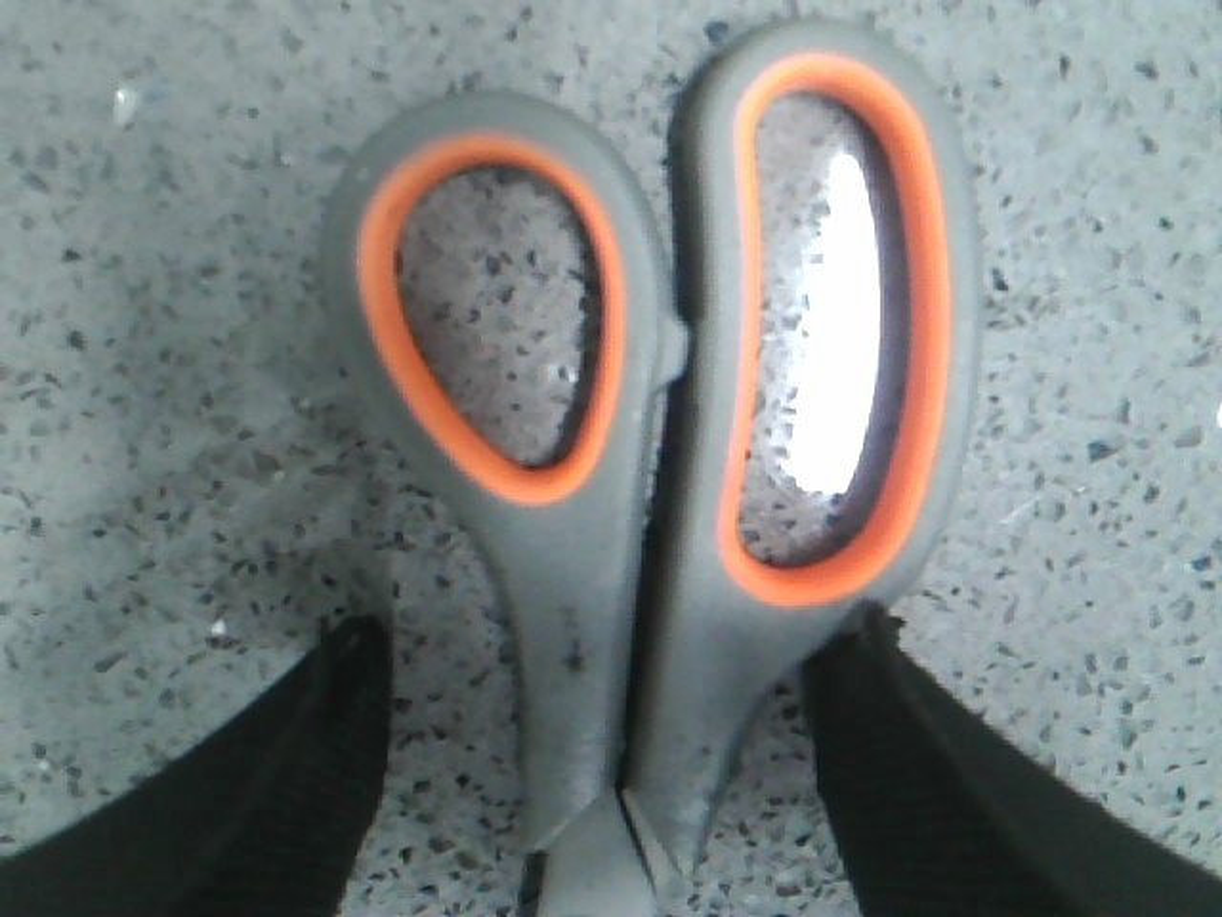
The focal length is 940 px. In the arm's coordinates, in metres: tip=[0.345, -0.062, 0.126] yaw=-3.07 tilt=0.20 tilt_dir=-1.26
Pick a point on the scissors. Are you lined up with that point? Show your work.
Scissors: pixel (697, 629)
Going straight down, the gripper lands at: (609, 678)
Error right in the image ≈ 0.010 m
Error up in the image ≈ 0.006 m
Image right, in the arm's axes = (cos(yaw), sin(yaw)) = (cos(-3.07), sin(-3.07)) = (-0.997, -0.072)
Image up, in the arm's axes = (-sin(yaw), cos(yaw)) = (0.072, -0.997)
Move = error right × image right + error up × image up = 0.010 × (-0.997, -0.072) + 0.006 × (0.072, -0.997) = (-0.010, -0.007) m
Goal = tip + move = (0.345, -0.062) + (-0.010, -0.007) = (0.335, -0.069) m
Distance to move = √((-0.010)² + (-0.007)²) = 0.012 m
Lined up (within 0.02 m)? 0.012 < 0.02, so yes
